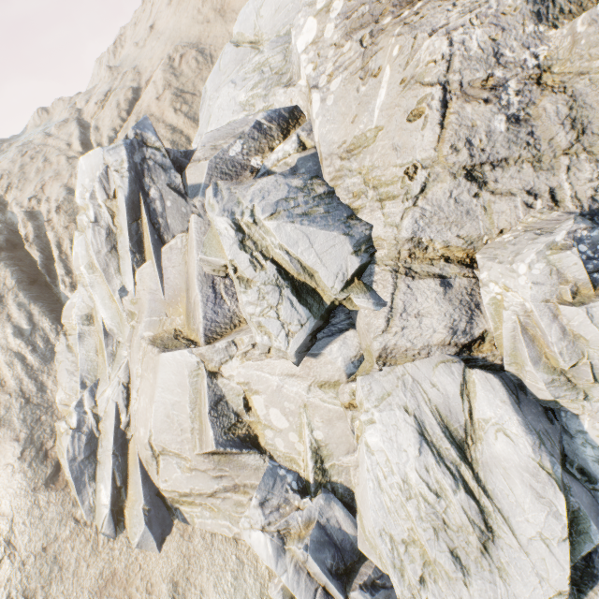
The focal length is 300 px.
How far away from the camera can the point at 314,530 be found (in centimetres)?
933

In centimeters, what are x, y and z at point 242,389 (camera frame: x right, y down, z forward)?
(-204, 325, 1079)

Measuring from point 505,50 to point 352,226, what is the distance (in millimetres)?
5355

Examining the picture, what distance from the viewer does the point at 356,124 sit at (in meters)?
9.01

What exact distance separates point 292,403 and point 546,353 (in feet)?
23.3

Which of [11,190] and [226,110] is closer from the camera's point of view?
[226,110]

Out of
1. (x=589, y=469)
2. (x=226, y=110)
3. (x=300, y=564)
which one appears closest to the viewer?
(x=589, y=469)

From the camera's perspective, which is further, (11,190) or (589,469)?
(11,190)

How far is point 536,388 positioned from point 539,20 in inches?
339

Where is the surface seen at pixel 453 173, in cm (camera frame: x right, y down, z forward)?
(396, -324, 771)

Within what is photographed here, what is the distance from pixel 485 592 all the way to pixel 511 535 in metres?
1.45

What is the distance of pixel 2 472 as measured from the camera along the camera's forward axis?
14664mm

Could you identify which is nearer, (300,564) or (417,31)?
(417,31)

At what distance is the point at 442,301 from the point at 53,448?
19.1 meters

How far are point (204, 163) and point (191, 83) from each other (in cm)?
1780

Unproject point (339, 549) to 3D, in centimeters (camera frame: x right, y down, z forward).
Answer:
(125, 786, 941)

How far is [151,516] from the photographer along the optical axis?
40.4ft

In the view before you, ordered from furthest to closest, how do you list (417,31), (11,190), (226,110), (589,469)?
(11,190) > (226,110) > (417,31) > (589,469)

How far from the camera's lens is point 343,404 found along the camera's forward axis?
949 centimetres

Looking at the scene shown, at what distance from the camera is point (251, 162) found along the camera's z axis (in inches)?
436

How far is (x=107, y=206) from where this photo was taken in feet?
43.0

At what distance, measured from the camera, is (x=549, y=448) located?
678cm

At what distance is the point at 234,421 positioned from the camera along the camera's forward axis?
1091 cm
